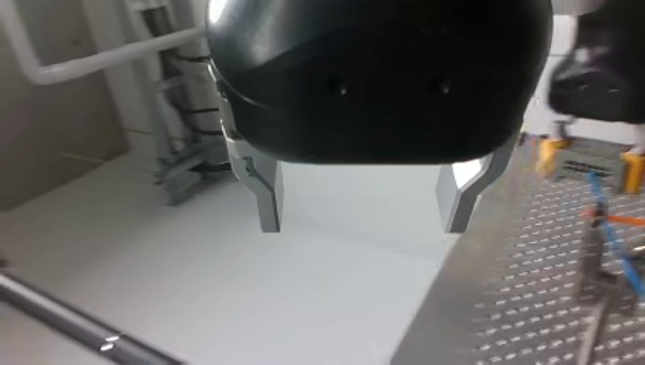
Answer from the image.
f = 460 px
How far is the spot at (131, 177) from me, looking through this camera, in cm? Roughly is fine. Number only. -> 234
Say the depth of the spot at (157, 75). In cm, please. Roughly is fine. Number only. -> 191
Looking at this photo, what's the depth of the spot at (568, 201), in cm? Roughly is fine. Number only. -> 58
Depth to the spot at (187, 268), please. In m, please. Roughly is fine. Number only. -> 1.65
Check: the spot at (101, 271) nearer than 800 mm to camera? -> nope
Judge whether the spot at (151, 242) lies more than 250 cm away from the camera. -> nope
